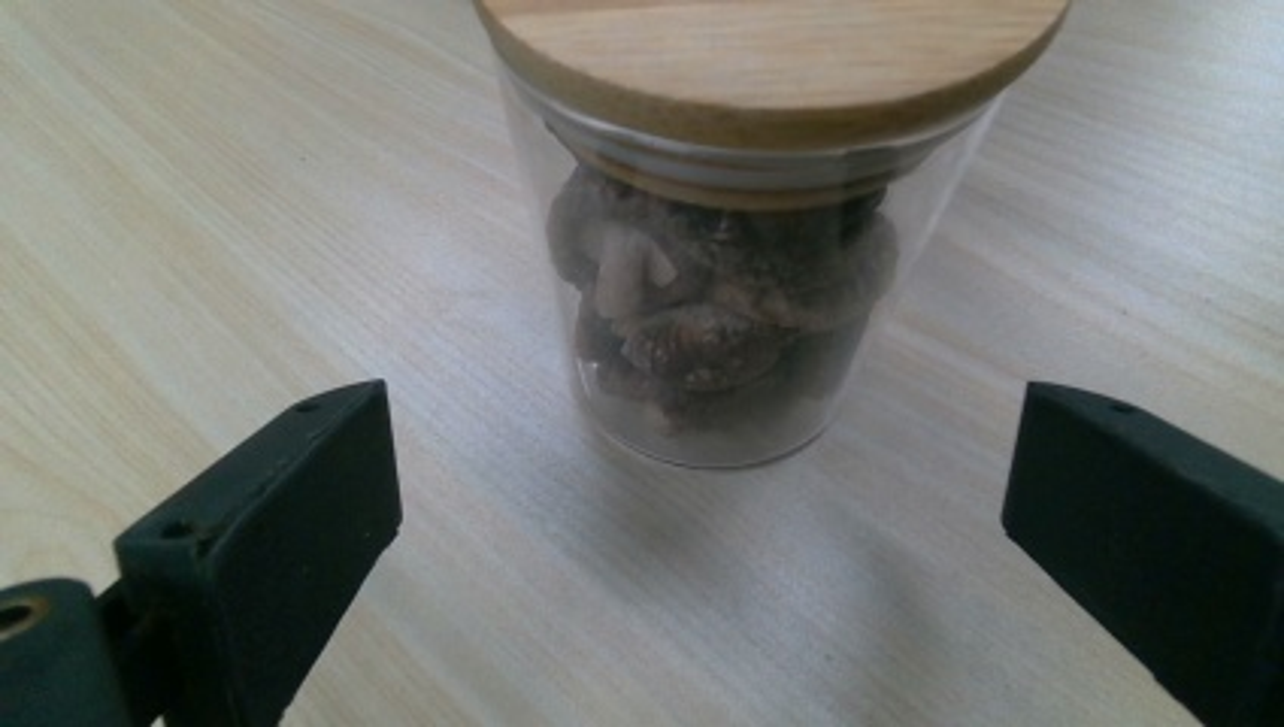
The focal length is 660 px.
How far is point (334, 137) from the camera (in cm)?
18.8
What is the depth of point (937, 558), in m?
0.123
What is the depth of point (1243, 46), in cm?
20.3
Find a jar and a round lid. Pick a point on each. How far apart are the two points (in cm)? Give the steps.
Jar: at (746, 134), depth ≈ 6.0 cm
Round lid: at (737, 74), depth ≈ 6.0 cm
Difference in the image plane ≈ 0.6 cm
Depth difference = 6.0 − 6.0 = 0.0 cm
Total distance = √(difference in the image plane² + depth difference²) = √(0.6² + 0.0²) = 0.6 cm
